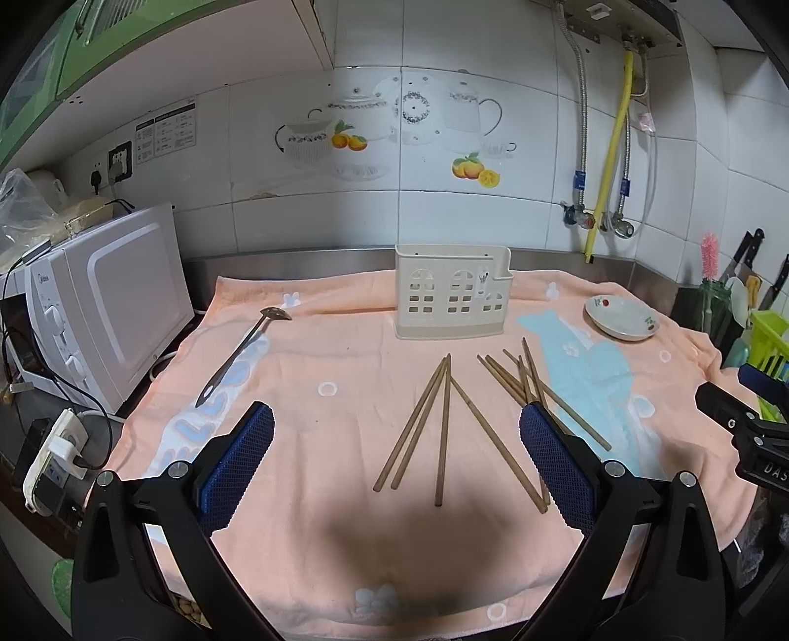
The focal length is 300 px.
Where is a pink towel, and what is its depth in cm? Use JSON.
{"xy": [321, 517], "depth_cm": 22.6}
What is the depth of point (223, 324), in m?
0.470
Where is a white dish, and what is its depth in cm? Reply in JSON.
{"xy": [621, 318], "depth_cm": 55.4}
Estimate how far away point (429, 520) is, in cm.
22.9
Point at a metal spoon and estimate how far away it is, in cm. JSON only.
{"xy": [221, 372], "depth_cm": 38.5}
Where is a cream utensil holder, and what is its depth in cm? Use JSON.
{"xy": [451, 298], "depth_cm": 46.9}
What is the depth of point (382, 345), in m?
0.479
